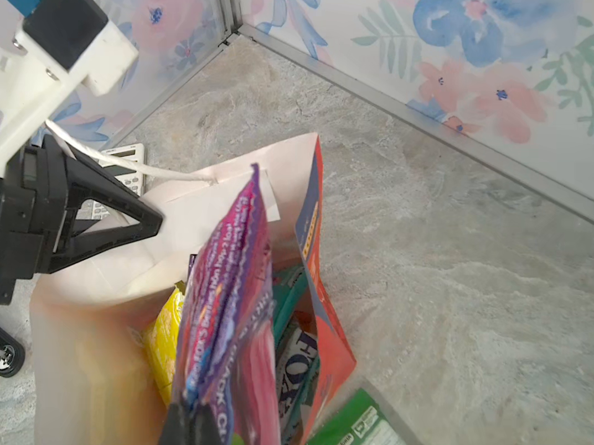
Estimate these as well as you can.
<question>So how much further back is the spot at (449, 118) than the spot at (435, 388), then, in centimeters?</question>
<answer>Roughly 14.5 centimeters.</answer>
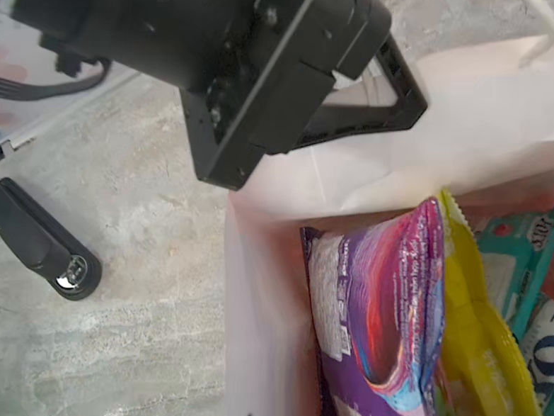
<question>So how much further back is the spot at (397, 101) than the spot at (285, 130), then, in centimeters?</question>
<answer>Roughly 6.3 centimeters.</answer>
